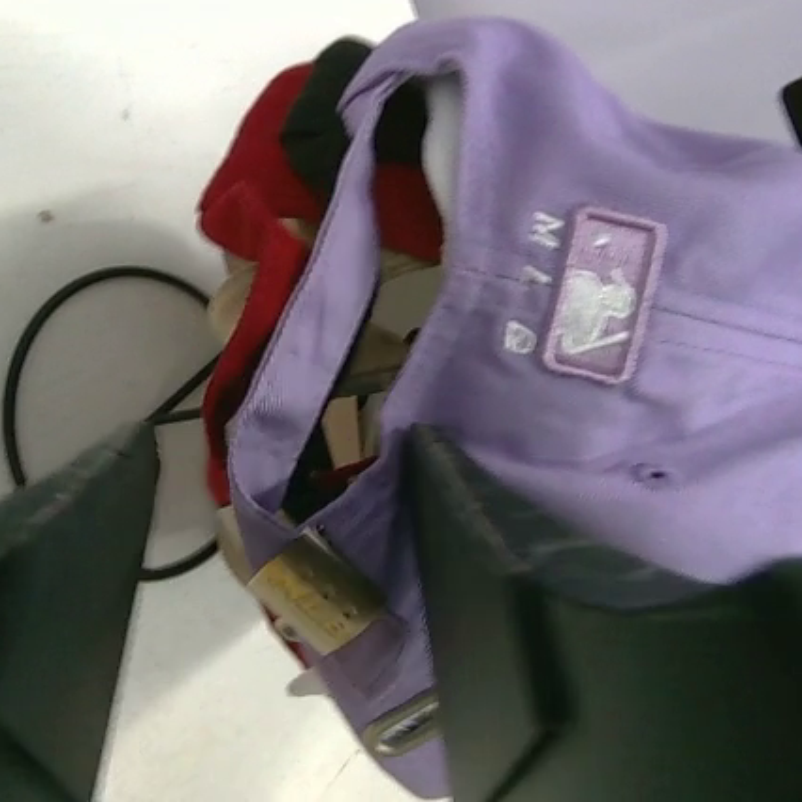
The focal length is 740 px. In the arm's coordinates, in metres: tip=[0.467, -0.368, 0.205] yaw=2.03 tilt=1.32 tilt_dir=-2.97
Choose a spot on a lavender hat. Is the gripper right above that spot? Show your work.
Lavender hat: at (665, 341)
Going straight down, the gripper lands at: (279, 440)
Gap right in the image ≈ 0.036 m
Gap up in the image ≈ 0.016 m
Image right, in the arm's axes = (cos(yaw), sin(yaw)) = (cos(2.03), sin(2.03)) = (-0.443, 0.896)
Image up, in the arm's axes = (-sin(yaw), cos(yaw)) = (-0.896, -0.443)
Move = gap right × image right + gap up × image up = 0.036 × (-0.443, 0.896) + 0.016 × (-0.896, -0.443) = (-0.030, 0.025) m
New position = tip + move = (0.467, -0.368) + (-0.030, 0.025) = (0.437, -0.343) m
Length of the move = √((-0.030)² + 0.025²) = 0.039 m
Lined up (within 0.02 m)? 0.039 ≥ 0.02, so no
